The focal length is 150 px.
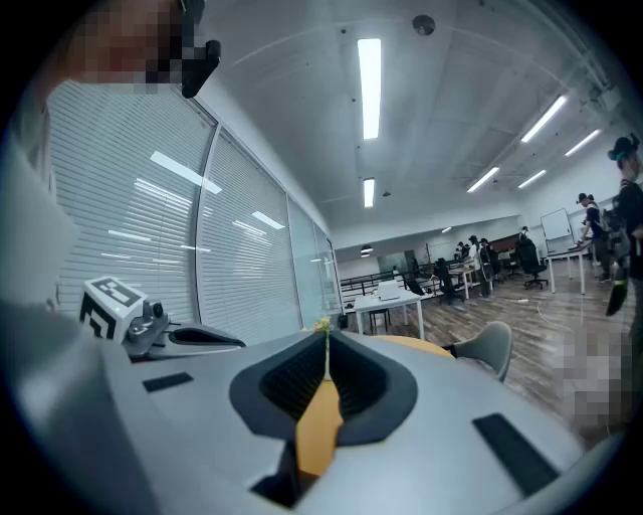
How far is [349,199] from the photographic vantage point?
186.22 inches

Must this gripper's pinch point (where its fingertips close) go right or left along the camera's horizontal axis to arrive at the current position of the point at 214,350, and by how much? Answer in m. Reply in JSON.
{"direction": "left", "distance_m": 0.110}

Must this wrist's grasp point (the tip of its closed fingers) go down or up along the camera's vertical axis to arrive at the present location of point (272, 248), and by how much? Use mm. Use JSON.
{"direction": "up", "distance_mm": 118}

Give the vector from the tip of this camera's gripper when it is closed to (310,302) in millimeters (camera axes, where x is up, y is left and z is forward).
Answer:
(-562, 203, 1846)

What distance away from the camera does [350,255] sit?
5.399 metres

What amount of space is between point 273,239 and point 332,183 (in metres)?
3.111

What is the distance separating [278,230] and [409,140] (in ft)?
10.785

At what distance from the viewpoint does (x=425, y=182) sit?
13.337ft

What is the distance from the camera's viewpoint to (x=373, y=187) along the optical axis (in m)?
2.808

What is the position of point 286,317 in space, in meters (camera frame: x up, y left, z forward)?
(-0.561, 0.365, 1.302)

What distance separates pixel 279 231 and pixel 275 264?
1.222 feet

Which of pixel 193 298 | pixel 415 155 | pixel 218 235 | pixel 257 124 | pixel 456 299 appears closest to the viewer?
pixel 193 298

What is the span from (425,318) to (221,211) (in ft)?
12.581

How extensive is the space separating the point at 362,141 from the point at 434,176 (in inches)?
113.60

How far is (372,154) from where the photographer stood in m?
2.926

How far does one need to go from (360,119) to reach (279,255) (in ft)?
8.596

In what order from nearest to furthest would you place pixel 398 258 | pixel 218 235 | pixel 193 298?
pixel 193 298 → pixel 218 235 → pixel 398 258

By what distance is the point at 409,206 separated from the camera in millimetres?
4502

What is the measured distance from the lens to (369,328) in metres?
3.060

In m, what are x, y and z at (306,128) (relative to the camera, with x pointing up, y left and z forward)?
(2.171, 0.338, 2.108)

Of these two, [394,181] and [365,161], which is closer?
[365,161]

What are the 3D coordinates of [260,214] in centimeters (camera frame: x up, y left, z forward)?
(35.9, 57.3, 122.6)

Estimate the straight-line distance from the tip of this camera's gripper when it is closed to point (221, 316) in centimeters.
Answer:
82.4

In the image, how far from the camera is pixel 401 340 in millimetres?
906

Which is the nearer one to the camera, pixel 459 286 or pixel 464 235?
pixel 459 286

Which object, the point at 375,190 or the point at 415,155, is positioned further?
the point at 375,190

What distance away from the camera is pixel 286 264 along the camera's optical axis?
1.527 metres
